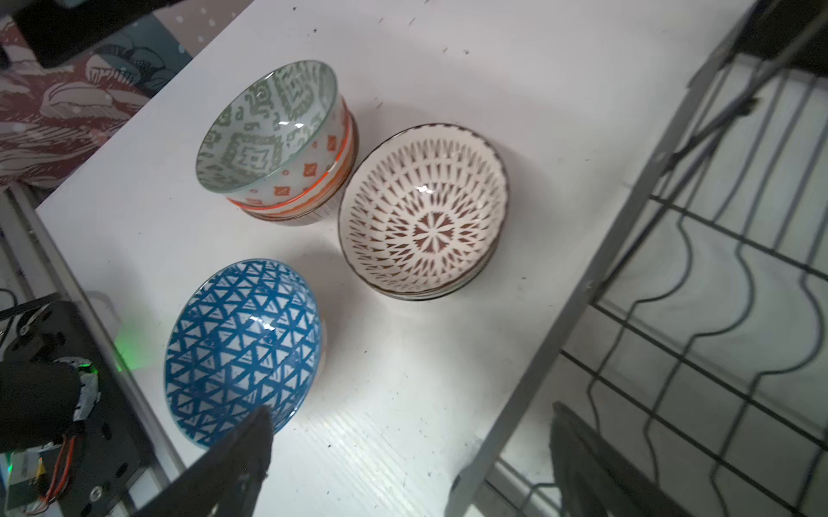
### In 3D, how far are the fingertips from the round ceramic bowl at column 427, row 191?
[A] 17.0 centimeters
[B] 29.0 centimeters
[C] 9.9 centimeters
A

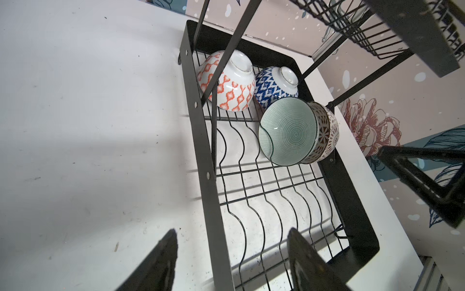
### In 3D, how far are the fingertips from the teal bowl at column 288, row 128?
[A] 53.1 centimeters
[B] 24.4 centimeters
B

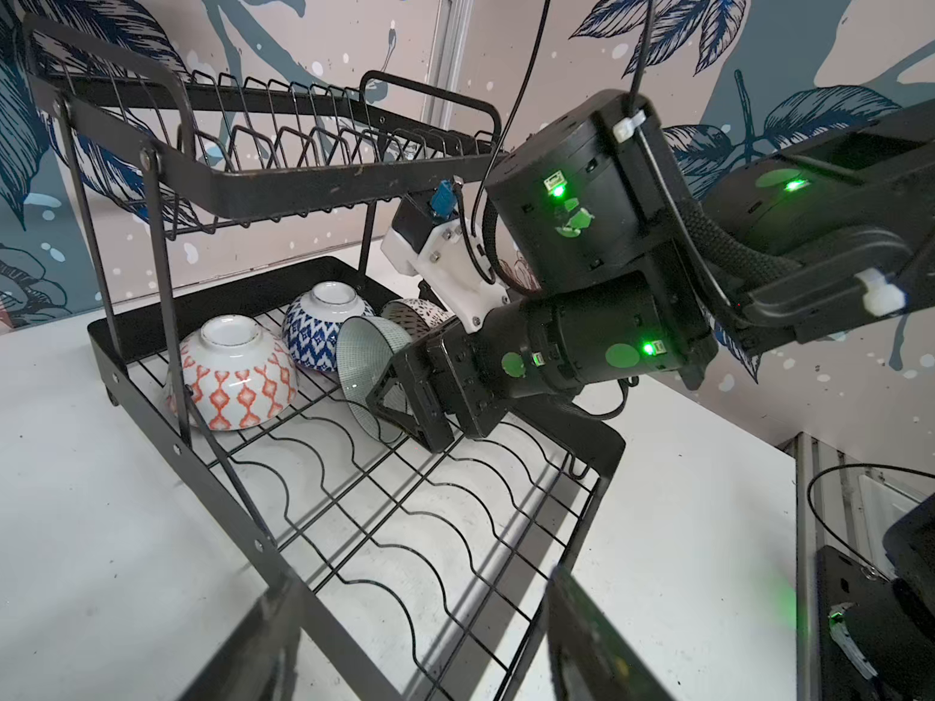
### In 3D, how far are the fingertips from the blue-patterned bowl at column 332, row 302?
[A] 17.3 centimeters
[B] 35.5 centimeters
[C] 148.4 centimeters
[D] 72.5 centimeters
B

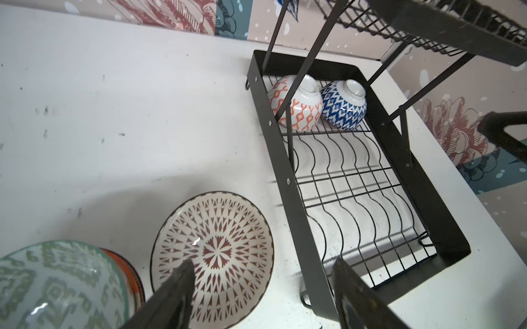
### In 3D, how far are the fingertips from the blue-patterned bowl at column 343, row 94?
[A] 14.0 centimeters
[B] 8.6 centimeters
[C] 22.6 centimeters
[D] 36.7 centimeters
D

